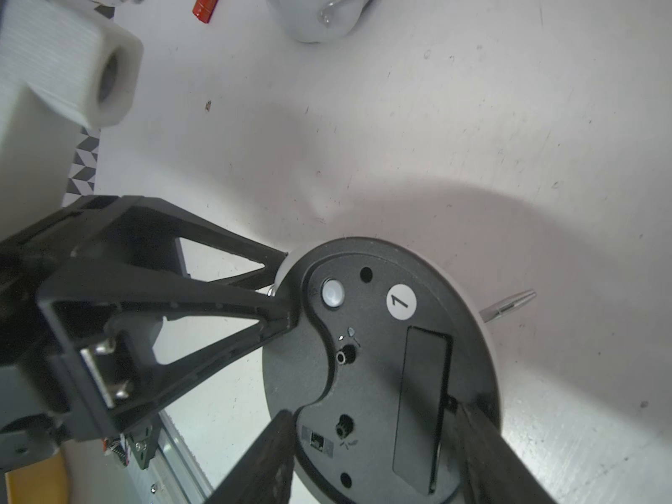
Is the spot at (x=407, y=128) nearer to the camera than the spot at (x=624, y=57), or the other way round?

spot at (x=624, y=57)

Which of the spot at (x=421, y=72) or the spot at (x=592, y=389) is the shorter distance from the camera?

spot at (x=592, y=389)

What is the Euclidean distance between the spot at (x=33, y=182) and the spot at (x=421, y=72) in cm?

18.0

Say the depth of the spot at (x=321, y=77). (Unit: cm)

20.7

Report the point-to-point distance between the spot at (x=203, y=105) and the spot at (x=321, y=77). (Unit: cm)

16.2

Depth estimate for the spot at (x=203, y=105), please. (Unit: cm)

30.6

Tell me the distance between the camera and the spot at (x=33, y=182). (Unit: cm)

10.8

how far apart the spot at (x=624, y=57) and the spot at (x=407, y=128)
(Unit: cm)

9.2

